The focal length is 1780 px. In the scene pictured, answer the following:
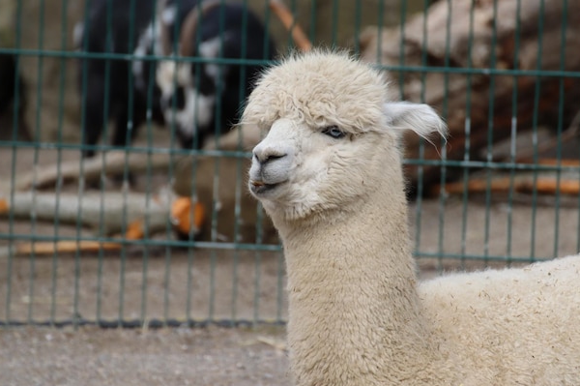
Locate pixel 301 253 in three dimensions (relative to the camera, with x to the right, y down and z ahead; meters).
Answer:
(0.04, 0.20, 5.76)

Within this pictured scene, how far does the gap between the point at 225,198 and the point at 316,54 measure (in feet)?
28.5

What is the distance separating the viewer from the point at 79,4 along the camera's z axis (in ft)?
85.6

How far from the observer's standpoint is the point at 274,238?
50.3ft

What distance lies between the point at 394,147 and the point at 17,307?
23.0 ft

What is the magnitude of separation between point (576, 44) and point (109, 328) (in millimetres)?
4942

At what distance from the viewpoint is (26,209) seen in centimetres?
1528

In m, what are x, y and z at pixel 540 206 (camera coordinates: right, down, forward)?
(2.31, 0.12, 16.36)

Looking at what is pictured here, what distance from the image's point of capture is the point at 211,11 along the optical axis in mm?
19004

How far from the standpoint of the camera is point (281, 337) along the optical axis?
37.0ft

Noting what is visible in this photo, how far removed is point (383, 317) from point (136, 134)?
1813 cm

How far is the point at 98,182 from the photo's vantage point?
699 inches

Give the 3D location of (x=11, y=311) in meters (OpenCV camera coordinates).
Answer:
(-1.94, 0.83, 12.35)

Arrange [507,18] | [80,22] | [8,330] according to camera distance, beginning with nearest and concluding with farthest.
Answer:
[8,330] < [507,18] < [80,22]

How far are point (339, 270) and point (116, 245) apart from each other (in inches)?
378

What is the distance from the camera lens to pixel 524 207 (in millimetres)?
16449

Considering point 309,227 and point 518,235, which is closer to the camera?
point 309,227

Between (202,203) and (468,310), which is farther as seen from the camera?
(202,203)

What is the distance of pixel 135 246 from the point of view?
613 inches

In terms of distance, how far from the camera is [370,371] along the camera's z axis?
18.3ft

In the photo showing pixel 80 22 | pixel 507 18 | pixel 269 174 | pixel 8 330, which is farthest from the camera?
pixel 80 22

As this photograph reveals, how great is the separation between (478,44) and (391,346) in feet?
27.6

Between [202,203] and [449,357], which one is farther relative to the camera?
[202,203]
